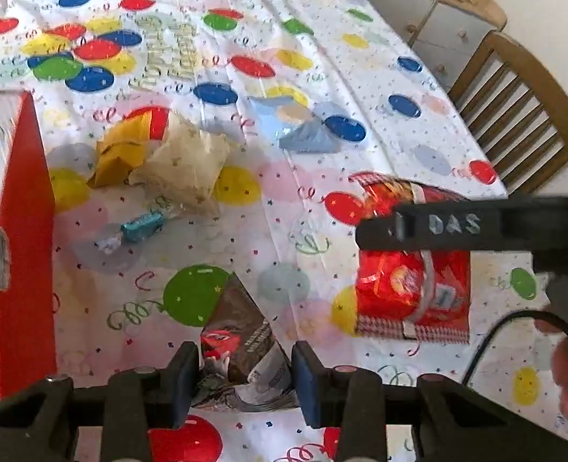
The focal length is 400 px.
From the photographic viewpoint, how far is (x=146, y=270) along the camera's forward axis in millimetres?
258

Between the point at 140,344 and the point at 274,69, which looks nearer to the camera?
the point at 140,344

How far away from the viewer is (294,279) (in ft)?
0.959

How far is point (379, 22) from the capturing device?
621 mm

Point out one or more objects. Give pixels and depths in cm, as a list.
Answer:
- cream pouch (185, 166): 27.3 cm
- yellow wrapper (121, 150): 27.0 cm
- light blue packet (300, 133): 35.6 cm
- red snack bag (415, 295): 19.8 cm
- tablecloth (302, 59): 46.1 cm
- brown chocolate packet (241, 343): 12.5 cm

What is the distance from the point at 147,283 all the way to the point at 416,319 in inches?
6.72

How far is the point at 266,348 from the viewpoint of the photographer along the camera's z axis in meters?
0.126

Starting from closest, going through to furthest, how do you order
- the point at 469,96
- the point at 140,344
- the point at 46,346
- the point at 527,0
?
the point at 46,346
the point at 140,344
the point at 527,0
the point at 469,96

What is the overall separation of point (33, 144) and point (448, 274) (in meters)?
0.240

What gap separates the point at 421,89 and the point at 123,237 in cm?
45.6

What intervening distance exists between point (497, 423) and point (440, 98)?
54.6 cm

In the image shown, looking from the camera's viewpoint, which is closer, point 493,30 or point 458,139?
point 458,139

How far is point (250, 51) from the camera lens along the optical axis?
1.442ft

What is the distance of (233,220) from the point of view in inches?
11.93

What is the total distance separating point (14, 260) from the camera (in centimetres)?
14.7

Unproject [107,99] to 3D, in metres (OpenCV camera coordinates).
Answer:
(-0.160, -0.124, 0.330)

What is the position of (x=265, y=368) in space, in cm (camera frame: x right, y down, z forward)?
(-0.5, 4.4, 12.2)

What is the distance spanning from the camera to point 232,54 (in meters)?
0.420
